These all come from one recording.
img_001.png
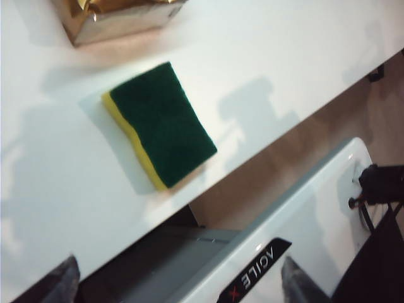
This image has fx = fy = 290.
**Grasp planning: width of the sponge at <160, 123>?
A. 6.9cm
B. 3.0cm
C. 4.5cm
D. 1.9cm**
A. 6.9cm

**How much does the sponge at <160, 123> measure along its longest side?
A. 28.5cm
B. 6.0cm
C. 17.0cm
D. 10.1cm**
D. 10.1cm

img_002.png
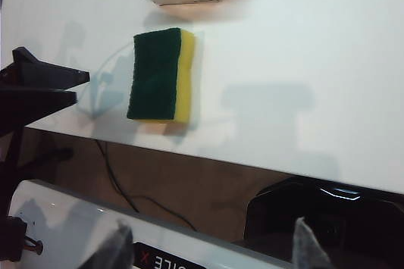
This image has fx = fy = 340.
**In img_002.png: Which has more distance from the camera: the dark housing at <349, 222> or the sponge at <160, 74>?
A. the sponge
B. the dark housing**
B. the dark housing

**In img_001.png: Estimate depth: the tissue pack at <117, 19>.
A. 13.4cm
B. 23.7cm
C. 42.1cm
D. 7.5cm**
B. 23.7cm

